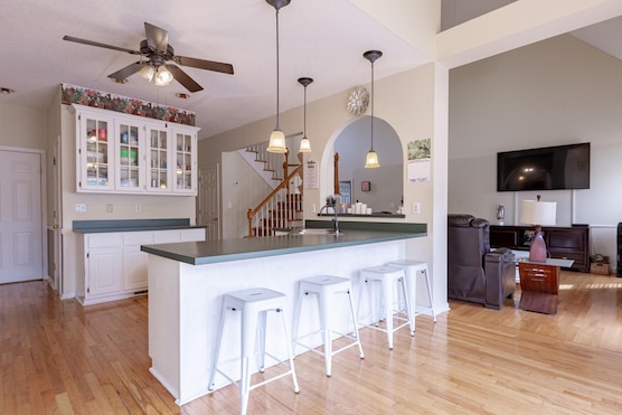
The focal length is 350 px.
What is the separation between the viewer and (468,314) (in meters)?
3.66

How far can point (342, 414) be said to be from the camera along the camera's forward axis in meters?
1.91

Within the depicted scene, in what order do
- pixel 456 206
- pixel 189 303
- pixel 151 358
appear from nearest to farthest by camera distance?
pixel 189 303 < pixel 151 358 < pixel 456 206

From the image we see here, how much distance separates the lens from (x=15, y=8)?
8.70 feet

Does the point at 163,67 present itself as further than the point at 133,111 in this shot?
No

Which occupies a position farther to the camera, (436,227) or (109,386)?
(436,227)

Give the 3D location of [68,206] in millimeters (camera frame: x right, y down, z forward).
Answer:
(-3006, -10, 4382)

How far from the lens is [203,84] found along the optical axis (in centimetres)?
427

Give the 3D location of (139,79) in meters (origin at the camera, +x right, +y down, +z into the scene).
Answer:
(-2.00, -1.49, 4.13)

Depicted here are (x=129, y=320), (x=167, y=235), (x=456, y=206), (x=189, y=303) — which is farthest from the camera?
(x=456, y=206)

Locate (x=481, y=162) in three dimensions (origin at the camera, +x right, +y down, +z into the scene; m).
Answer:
(3.63, -0.95, 7.30)

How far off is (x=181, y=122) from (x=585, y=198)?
694 centimetres

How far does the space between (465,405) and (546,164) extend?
5868 millimetres

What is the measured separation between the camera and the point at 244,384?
194 cm

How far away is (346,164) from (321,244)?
24.8 ft

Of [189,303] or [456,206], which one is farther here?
[456,206]

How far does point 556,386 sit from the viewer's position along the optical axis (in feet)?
7.14

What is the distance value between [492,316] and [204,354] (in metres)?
2.98

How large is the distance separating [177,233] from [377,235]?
2812 mm

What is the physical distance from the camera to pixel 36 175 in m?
5.32

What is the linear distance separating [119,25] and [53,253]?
3.66 meters

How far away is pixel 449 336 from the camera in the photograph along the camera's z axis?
3064 mm

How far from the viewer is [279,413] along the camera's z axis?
6.37ft
